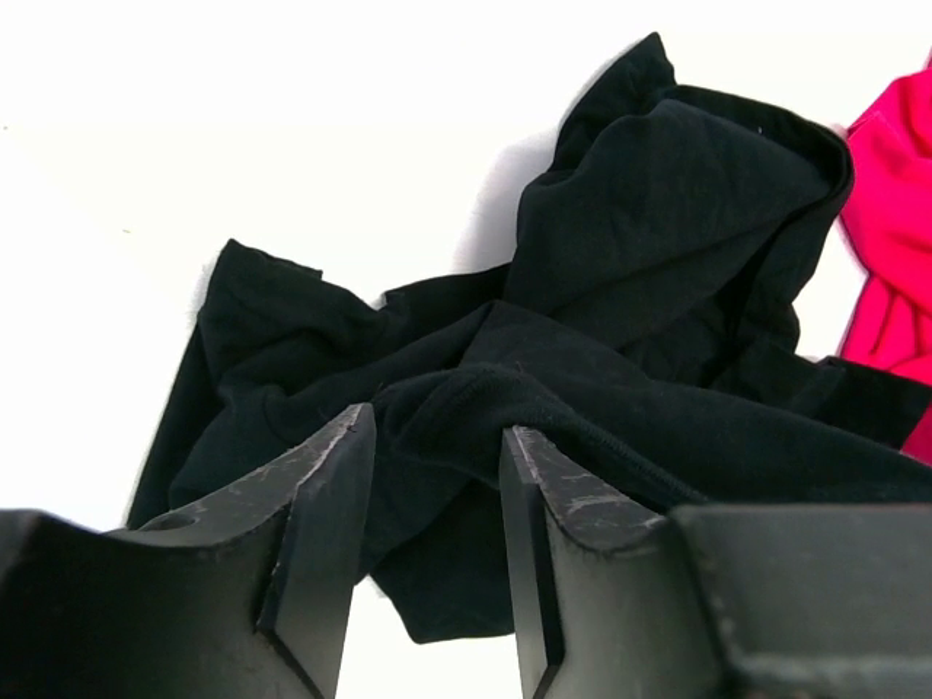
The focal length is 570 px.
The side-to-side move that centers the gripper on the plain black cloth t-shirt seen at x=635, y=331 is 3.5 inches to the right.
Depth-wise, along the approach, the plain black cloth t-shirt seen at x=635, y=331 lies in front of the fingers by 3.8 inches.
